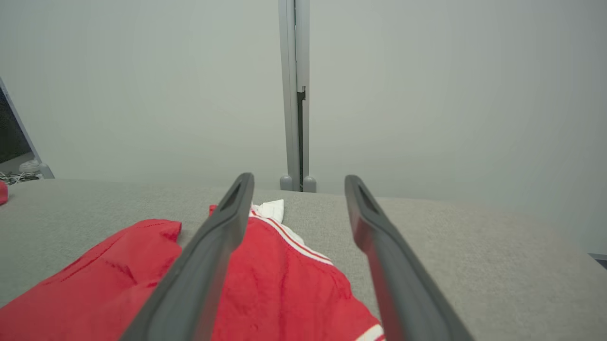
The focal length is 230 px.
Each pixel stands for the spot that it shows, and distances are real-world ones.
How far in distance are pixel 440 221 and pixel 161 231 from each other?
0.37m

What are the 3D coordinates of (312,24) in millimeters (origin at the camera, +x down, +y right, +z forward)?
(-328, 21, 528)

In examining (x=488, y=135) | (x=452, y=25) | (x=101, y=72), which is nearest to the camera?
(x=452, y=25)

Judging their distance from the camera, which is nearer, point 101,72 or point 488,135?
point 488,135

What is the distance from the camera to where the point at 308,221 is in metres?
0.33

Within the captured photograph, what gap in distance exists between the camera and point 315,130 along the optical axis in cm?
63.7

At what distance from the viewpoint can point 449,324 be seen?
5.0 centimetres

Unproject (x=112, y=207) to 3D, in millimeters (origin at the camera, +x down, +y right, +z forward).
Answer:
(65, -309, 367)

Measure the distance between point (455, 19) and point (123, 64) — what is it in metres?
0.84

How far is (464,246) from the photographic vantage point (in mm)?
281

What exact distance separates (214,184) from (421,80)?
2.181ft

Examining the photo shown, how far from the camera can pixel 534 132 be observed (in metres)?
0.55

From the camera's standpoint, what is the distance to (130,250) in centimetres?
23.6

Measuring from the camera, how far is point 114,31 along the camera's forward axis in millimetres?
595

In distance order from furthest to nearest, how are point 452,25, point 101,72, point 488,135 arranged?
point 101,72 → point 488,135 → point 452,25

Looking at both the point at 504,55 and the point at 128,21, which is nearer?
the point at 504,55

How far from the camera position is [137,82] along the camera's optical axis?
649 mm

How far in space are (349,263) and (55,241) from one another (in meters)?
0.38

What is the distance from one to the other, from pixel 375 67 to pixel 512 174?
0.47m

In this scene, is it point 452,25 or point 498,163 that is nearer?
point 452,25

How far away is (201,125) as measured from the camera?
0.68 meters

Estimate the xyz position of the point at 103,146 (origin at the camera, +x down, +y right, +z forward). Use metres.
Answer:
(-0.073, -0.680, 0.768)

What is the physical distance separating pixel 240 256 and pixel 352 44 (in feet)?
1.69
